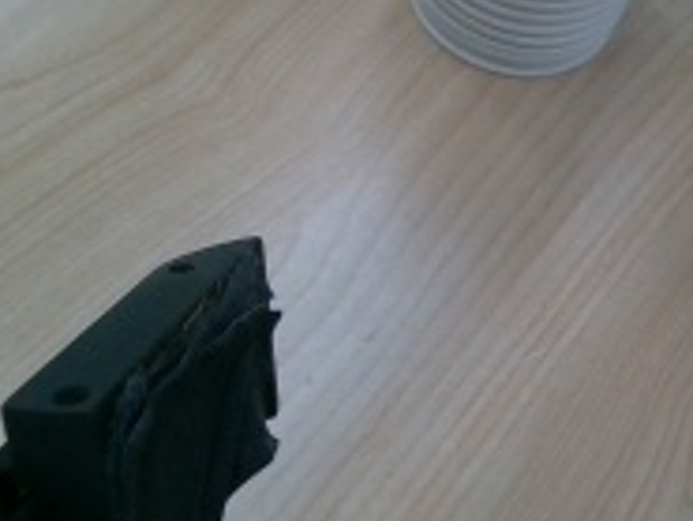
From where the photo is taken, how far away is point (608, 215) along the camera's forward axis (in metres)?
0.24

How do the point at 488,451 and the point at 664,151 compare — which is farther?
the point at 664,151

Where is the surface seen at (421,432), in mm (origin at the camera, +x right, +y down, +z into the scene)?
(20, 45, 212)

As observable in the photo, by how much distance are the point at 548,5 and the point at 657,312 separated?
9.3 centimetres

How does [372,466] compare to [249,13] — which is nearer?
[372,466]

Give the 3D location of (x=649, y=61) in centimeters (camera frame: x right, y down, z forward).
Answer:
(10.1, -6.7, 25.9)

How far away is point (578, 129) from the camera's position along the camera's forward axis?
0.25m

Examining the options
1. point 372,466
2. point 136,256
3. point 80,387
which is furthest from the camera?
point 136,256

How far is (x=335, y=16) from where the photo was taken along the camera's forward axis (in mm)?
264

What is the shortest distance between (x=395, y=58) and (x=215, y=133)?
6.0cm

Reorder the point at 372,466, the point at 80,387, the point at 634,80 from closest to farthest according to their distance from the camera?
the point at 80,387
the point at 372,466
the point at 634,80

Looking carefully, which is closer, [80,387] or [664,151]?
[80,387]

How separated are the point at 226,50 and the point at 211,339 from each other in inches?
7.50

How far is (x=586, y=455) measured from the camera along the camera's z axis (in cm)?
20.9

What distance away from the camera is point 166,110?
9.84 inches

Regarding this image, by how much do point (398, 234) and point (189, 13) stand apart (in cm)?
9.6

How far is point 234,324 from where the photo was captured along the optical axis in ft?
0.28

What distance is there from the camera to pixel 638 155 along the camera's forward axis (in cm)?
24.5

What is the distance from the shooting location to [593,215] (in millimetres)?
237

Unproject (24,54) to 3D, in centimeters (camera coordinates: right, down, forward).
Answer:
(-9.0, -5.9, 25.7)

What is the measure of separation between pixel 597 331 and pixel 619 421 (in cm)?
2.6

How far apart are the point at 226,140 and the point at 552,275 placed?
4.00 inches

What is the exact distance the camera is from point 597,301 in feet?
0.74
